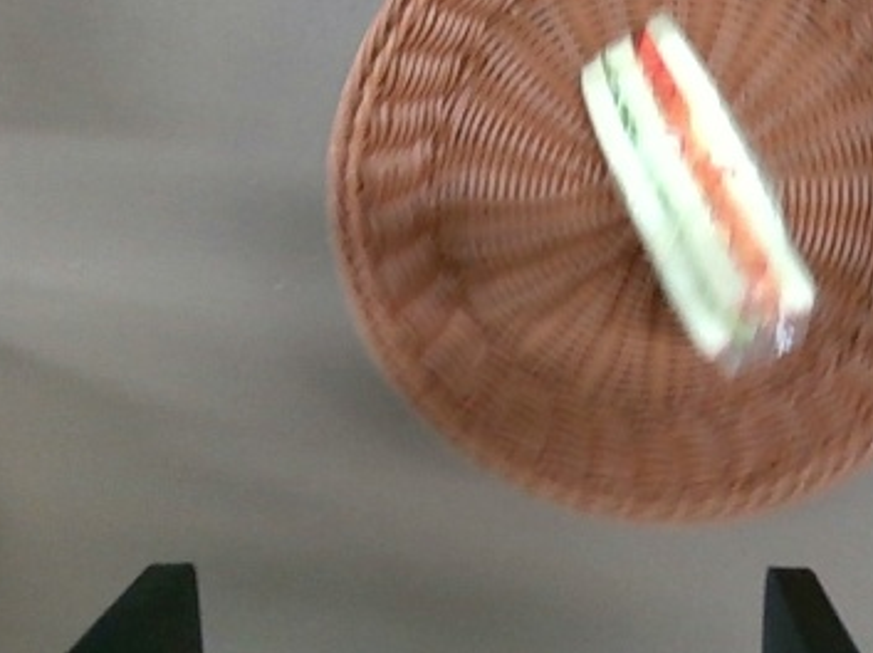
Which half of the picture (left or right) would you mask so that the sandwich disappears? right
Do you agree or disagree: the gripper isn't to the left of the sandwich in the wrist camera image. disagree
